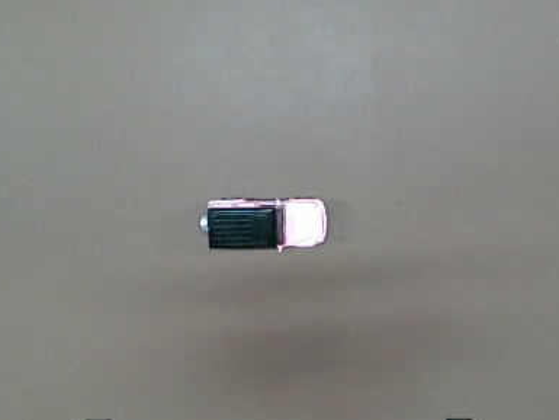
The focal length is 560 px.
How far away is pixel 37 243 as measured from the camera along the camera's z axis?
25.59 inches

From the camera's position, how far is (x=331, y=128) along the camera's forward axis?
0.606m

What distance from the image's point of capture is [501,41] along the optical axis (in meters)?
0.578

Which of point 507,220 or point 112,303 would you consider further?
point 112,303

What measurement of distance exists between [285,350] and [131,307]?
18.2 cm

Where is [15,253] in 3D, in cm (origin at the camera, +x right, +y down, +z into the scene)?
(-29.8, 4.9, 65.4)

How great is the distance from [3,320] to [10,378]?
7.1cm

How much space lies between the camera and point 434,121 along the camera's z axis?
595 mm

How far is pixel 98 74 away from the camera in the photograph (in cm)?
61.9

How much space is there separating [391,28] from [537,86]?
0.551 feet

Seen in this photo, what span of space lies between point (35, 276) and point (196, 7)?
0.350 m

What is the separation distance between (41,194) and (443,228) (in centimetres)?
44.7

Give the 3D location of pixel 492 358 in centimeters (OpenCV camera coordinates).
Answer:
(24.4, 16.9, 62.4)

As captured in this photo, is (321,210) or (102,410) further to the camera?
(102,410)

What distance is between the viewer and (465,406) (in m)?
0.634

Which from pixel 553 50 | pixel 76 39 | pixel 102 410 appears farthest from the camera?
pixel 102 410

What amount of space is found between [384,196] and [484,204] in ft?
0.361

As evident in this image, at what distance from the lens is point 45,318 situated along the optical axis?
662mm

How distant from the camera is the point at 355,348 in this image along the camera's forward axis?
0.636 metres

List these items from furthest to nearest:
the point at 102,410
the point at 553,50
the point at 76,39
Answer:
the point at 102,410 → the point at 76,39 → the point at 553,50

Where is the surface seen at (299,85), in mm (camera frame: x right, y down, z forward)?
(22, -133, 602)

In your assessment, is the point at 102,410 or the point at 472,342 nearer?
the point at 472,342

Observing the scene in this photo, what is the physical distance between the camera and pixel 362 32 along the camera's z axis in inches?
23.20
